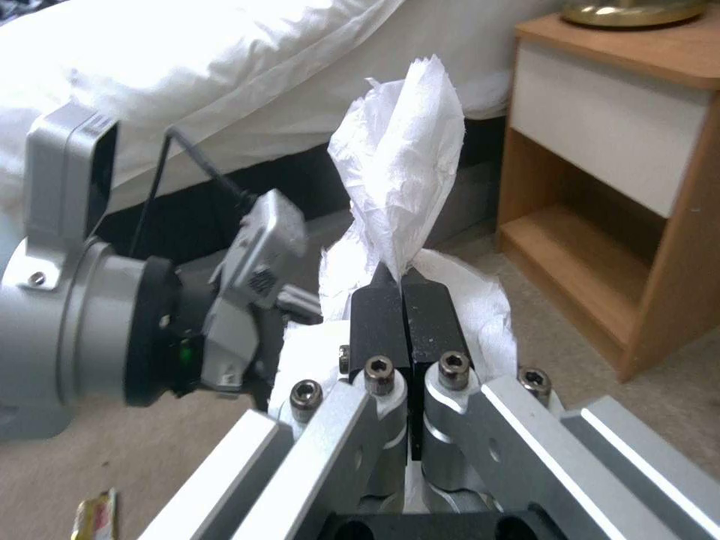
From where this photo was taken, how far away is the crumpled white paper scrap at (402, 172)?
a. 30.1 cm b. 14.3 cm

b

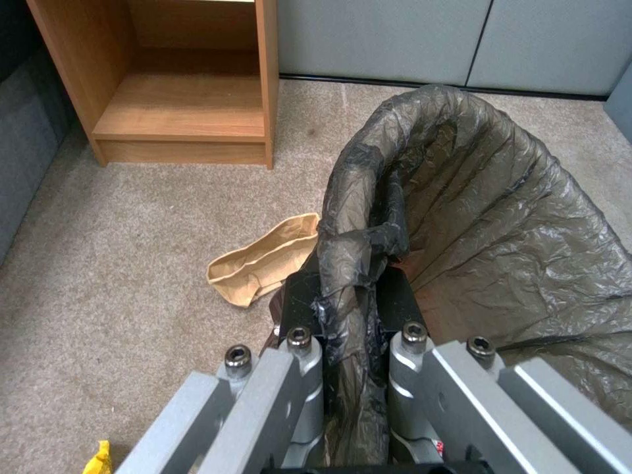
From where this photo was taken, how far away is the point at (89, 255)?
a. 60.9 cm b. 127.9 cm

a

